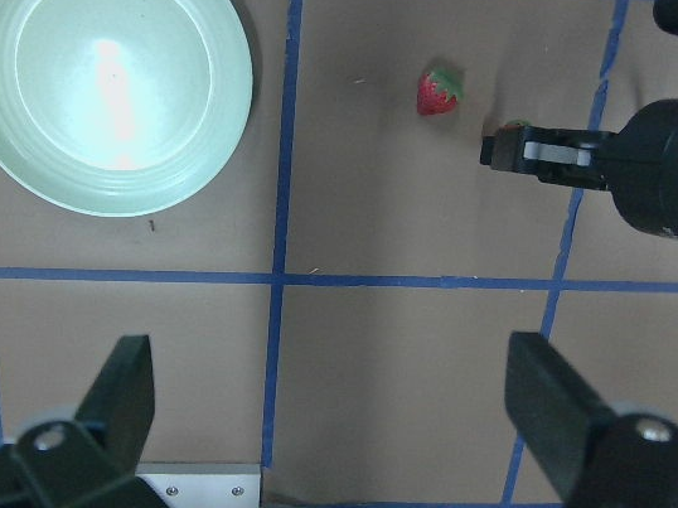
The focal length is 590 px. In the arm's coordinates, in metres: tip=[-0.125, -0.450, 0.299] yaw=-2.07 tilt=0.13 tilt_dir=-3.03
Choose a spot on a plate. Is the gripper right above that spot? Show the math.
Plate: at (103, 54)
Where the gripper would land: (278, 132)
Error right in the image ≈ -0.121 m
Error up in the image ≈ 0.061 m
Image right, in the arm's axes = (cos(yaw), sin(yaw)) = (cos(-2.07), sin(-2.07)) = (-0.479, -0.878)
Image up, in the arm's axes = (-sin(yaw), cos(yaw)) = (0.878, -0.479)
Move = error right * image right + error up * image up = -0.121 * (-0.479, -0.878) + 0.061 * (0.878, -0.479) = (0.112, 0.077) m
New position = tip + move = (-0.125, -0.450) + (0.112, 0.077) = (-0.013, -0.373) m
Length of the move = sqrt(0.112^2 + 0.077^2) = 0.136 m
Lined up (within 0.02 m)? 0.136 >= 0.02, so no
